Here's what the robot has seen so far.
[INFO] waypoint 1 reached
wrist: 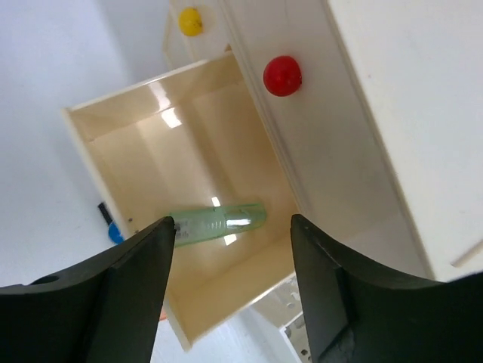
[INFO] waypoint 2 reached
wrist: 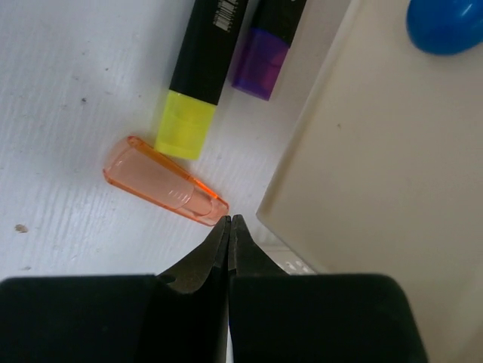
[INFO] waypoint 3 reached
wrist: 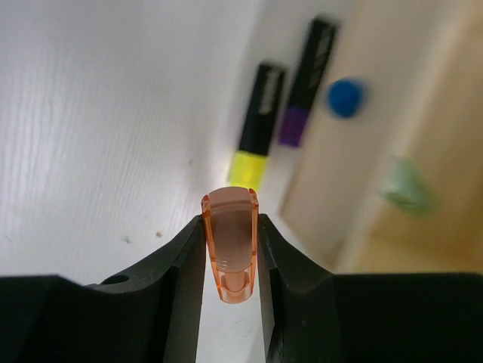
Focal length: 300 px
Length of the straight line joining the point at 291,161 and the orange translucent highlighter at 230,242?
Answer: roughly 151 mm
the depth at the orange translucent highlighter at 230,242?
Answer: roughly 140 mm
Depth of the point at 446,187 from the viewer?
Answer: roughly 198 mm
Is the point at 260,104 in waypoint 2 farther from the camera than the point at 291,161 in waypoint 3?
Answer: no
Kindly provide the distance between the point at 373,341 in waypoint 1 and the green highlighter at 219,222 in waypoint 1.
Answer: roughly 182 mm
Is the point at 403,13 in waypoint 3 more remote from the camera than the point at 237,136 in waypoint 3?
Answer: no
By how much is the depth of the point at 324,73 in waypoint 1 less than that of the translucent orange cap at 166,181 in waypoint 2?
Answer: 36 mm
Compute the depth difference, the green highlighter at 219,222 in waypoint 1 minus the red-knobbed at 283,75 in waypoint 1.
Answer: roughly 97 mm
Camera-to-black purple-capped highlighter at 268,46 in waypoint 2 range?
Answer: roughly 157 mm
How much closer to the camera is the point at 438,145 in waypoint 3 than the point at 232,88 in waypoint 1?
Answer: 53 mm
